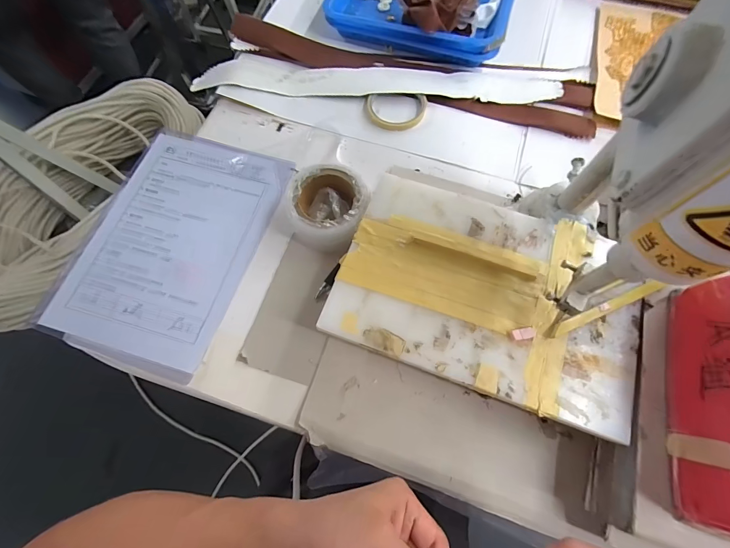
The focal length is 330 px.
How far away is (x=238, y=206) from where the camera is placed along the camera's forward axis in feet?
1.496

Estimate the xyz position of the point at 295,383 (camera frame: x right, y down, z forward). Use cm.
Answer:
(-7.6, 12.1, 37.0)

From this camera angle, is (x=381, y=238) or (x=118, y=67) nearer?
(x=381, y=238)

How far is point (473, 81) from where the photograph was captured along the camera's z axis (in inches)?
20.04

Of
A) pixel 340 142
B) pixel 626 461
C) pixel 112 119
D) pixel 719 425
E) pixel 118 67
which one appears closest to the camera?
pixel 719 425

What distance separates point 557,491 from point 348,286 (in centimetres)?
29.5

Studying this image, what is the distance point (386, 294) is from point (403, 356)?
0.210 feet

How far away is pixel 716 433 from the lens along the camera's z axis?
0.256 meters

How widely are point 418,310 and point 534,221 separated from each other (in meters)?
0.166

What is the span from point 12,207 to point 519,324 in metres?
0.982

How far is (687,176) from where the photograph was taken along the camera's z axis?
0.160m

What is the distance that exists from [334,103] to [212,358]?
0.395 meters

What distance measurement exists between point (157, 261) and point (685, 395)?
565mm

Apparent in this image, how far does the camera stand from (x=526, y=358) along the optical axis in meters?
0.319

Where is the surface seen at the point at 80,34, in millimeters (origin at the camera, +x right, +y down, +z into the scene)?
(-866, -728, 1018)

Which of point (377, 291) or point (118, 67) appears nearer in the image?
point (377, 291)

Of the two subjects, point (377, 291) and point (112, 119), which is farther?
point (112, 119)

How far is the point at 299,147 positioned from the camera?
1.571 feet

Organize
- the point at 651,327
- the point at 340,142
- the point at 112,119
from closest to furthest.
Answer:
1. the point at 651,327
2. the point at 340,142
3. the point at 112,119

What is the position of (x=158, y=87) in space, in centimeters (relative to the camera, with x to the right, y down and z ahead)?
(-44.6, -40.3, 72.4)

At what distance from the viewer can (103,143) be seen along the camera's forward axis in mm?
769

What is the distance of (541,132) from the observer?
480 mm

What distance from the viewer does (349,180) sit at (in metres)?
0.415
